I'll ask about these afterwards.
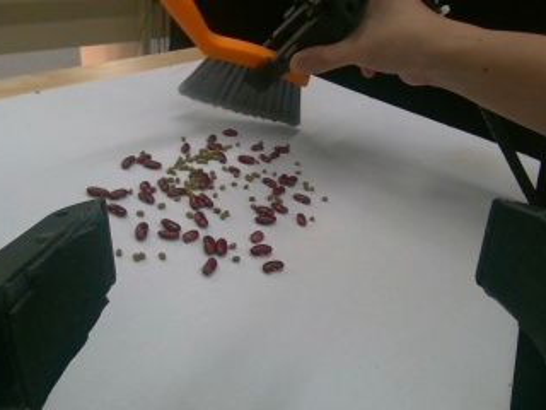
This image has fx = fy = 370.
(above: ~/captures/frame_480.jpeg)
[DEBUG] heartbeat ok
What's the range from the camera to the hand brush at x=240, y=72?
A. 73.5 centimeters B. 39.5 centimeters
B.

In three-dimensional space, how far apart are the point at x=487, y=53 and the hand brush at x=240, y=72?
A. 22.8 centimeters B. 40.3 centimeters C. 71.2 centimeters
A.

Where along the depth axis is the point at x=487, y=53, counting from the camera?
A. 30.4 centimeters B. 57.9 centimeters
A.

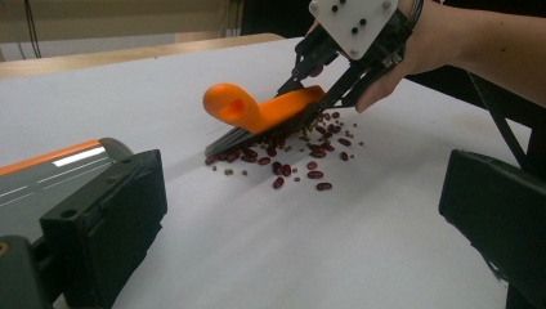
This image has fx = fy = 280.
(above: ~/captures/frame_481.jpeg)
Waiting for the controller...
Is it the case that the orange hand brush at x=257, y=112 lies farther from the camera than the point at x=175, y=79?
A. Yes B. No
B.

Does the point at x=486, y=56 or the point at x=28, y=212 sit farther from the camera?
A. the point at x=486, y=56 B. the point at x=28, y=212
A.

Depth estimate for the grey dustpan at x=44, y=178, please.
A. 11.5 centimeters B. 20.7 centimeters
B.

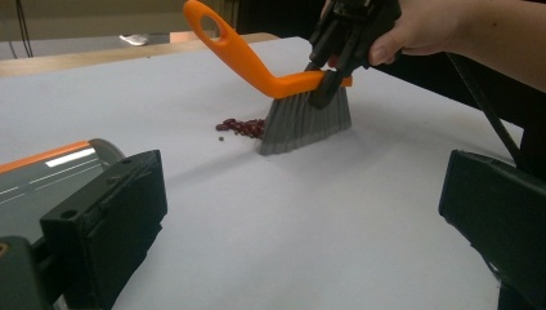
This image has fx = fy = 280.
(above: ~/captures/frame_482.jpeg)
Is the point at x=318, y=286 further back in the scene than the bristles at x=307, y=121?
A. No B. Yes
A.

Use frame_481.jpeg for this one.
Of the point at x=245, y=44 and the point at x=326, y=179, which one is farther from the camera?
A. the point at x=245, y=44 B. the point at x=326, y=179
A.

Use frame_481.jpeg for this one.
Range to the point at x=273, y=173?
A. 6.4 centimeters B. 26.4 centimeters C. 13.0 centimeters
B.

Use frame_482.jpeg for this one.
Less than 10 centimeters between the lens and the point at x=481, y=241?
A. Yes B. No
A.

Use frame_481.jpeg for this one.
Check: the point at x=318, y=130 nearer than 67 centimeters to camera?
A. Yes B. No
A.

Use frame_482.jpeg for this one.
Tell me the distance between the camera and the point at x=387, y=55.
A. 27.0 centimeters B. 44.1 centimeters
A.

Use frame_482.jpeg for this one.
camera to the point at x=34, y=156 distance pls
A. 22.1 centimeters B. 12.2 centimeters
A.

